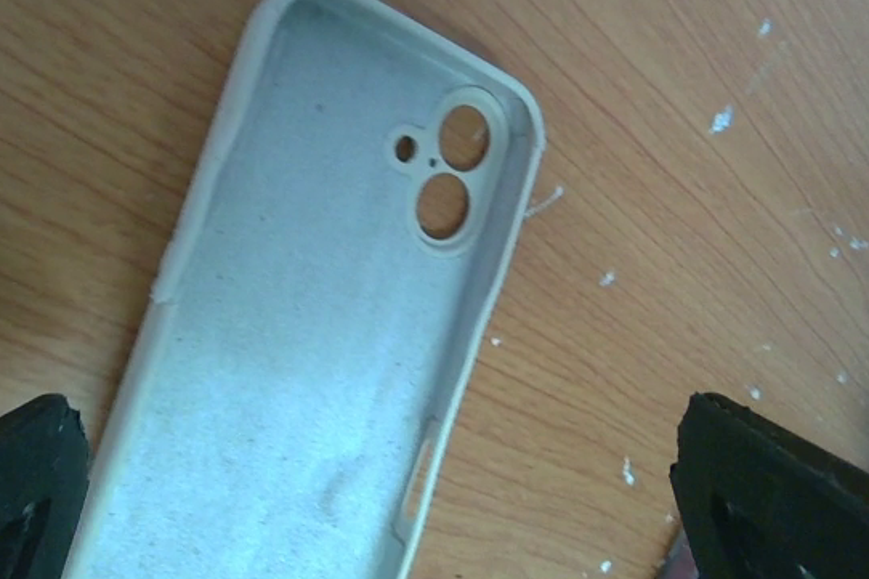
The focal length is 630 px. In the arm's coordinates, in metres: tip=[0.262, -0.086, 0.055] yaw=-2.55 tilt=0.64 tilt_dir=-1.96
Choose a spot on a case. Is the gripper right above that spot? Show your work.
Case: pixel (343, 347)
Going straight down, the gripper lands at: (266, 350)
Gap right in the image ≈ 0.018 m
Gap up in the image ≈ -0.001 m
Image right, in the arm's axes = (cos(yaw), sin(yaw)) = (cos(-2.55), sin(-2.55)) = (-0.830, -0.558)
Image up, in the arm's axes = (-sin(yaw), cos(yaw)) = (0.558, -0.830)
Move = gap right × image right + gap up × image up = 0.018 × (-0.830, -0.558) + (-0.001) × (0.558, -0.830) = (-0.015, -0.009) m
Goal = tip + move = (0.262, -0.086) + (-0.015, -0.009) = (0.247, -0.095) m
Distance to move = √((-0.015)² + (-0.009)²) = 0.017 m
Lined up (within 0.02 m)? 0.017 < 0.02, so yes
